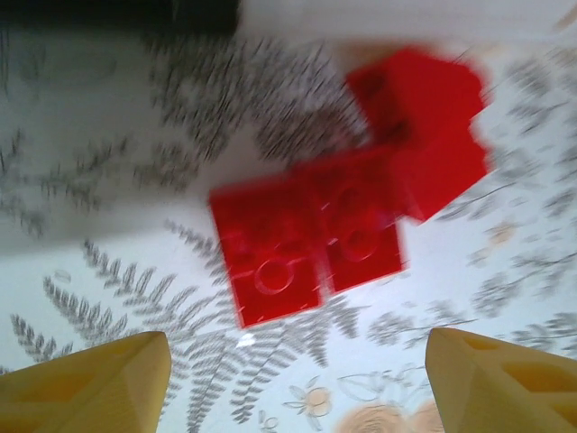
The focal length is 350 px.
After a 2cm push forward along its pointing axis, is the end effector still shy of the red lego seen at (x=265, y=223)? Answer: yes
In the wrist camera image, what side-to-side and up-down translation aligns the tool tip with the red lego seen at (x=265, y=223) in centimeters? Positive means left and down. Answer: (1.1, -1.9)
